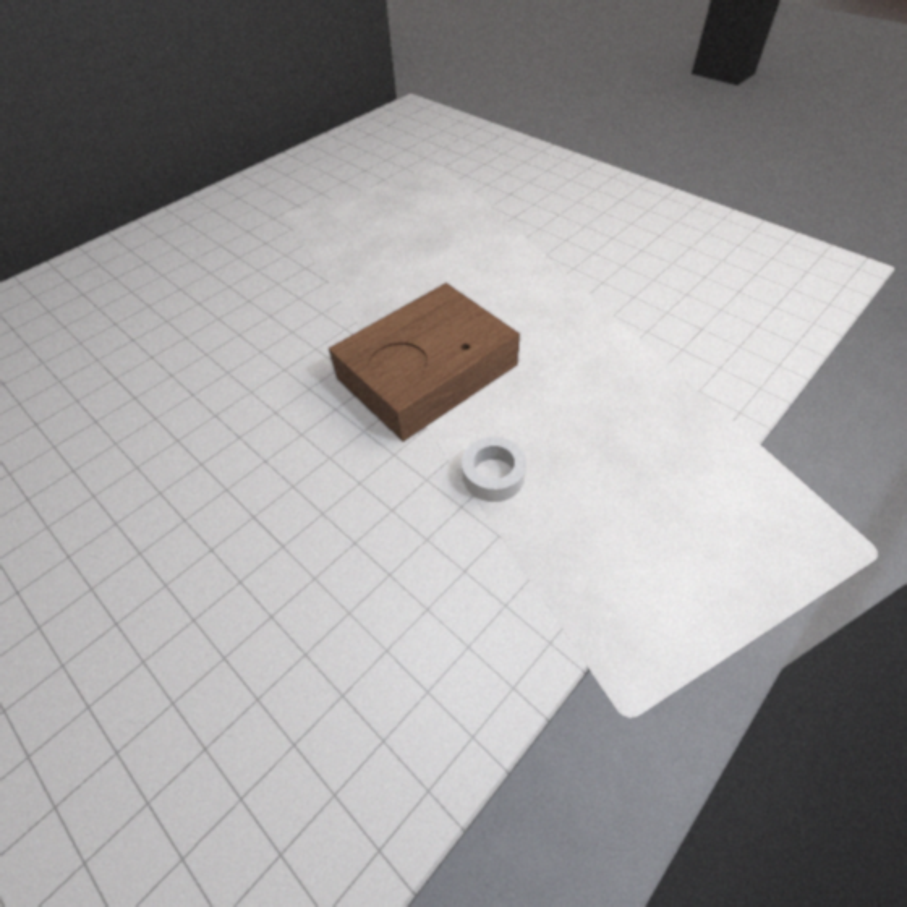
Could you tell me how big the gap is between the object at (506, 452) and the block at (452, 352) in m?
0.050
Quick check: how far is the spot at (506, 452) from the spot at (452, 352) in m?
0.101
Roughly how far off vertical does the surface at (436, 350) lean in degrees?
89
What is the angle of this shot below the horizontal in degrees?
53
